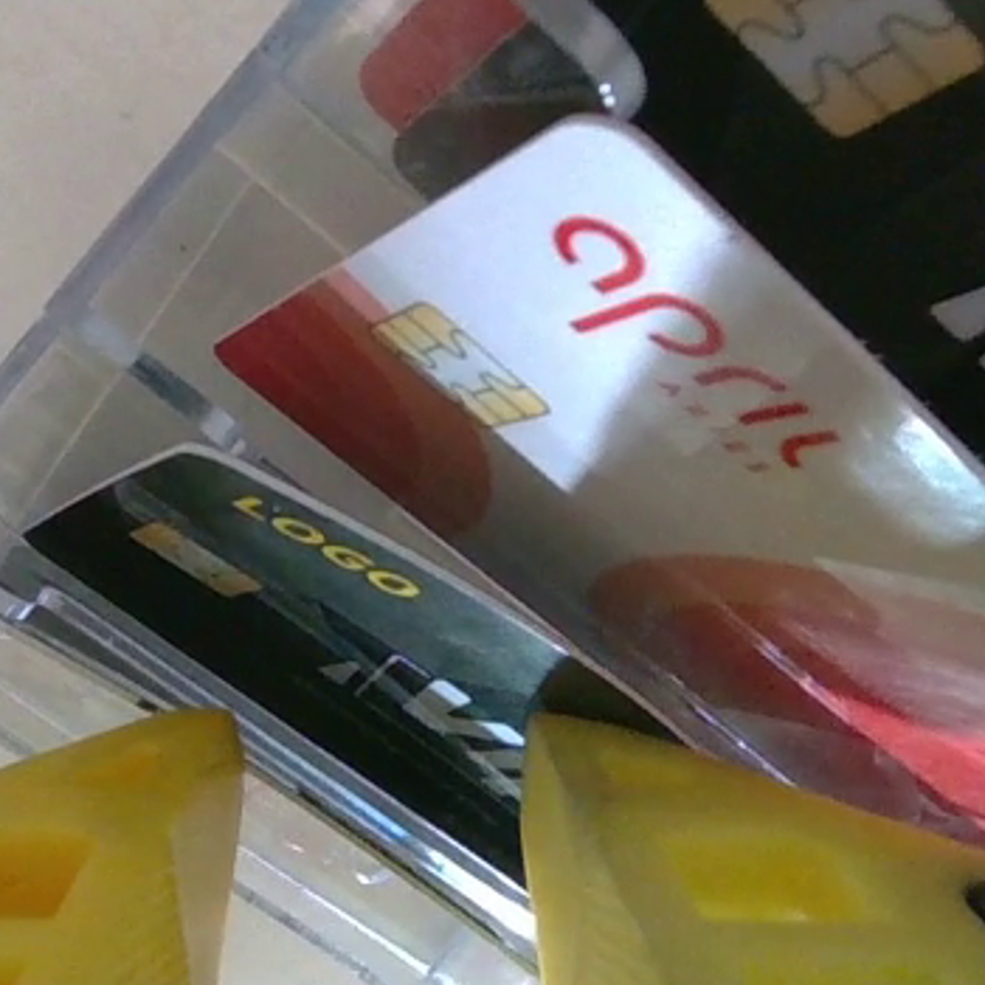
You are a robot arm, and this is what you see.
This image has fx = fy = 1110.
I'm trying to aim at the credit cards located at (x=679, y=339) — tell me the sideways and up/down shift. That's 1.5 cm right and 4.8 cm up.
